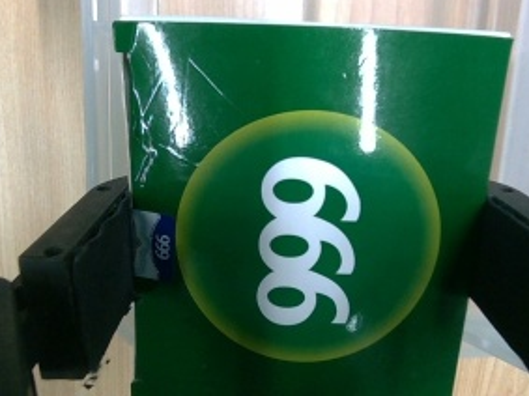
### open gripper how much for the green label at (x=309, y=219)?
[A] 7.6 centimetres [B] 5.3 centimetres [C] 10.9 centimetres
B

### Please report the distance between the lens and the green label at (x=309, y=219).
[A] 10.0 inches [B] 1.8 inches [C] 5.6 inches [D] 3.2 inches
D

